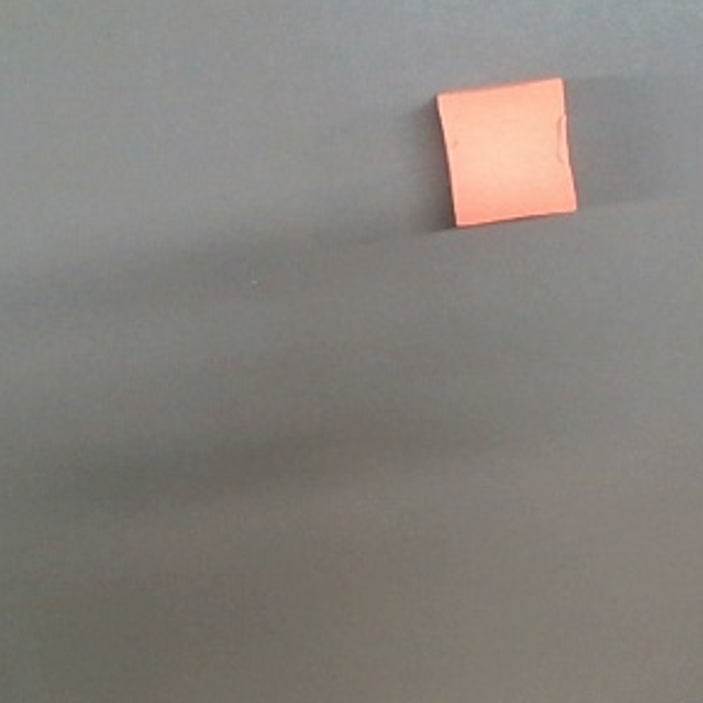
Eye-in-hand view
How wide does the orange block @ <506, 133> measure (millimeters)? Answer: The orange block @ <506, 133>: about 60 mm.
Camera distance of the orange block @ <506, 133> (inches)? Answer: I'd estimate 18.2 in.
